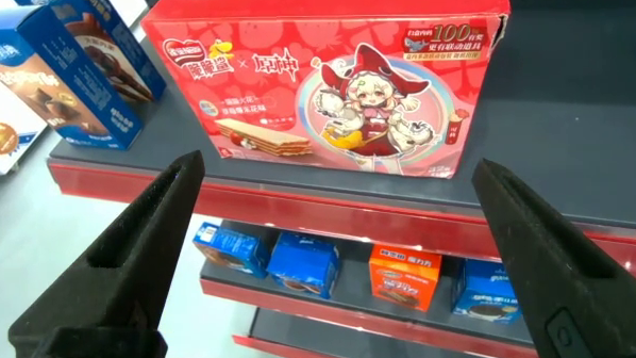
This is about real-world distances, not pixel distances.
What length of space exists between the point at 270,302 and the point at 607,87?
24.76 inches

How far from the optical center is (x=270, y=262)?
635mm

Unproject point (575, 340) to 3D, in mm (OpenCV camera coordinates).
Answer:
(56, 35, 75)

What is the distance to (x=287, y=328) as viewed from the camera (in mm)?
1062

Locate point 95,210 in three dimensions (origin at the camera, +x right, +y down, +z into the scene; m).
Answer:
(-1.071, 0.151, 1.636)

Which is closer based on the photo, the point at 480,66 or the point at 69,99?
the point at 480,66

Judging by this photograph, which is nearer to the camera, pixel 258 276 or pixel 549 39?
pixel 549 39

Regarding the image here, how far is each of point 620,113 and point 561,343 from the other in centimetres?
33.8

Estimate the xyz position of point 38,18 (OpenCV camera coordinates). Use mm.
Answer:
(-240, -138, 294)

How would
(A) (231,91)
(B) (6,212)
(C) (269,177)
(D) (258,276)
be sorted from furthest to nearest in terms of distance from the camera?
(B) (6,212), (D) (258,276), (C) (269,177), (A) (231,91)

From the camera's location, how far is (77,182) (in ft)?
1.315

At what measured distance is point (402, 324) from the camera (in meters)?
0.647

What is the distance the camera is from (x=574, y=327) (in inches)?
2.98

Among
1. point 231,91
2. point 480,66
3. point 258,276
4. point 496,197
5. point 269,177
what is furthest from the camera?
point 258,276

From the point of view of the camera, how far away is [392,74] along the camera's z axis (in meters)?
0.222

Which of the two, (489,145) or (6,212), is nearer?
(489,145)

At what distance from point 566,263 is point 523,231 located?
15 mm

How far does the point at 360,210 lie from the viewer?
12.09 inches

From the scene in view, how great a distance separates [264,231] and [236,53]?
0.502 m

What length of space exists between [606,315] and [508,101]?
32.3 centimetres

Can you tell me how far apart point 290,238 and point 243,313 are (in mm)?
695

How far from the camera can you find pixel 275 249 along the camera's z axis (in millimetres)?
645

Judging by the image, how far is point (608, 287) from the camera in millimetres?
75
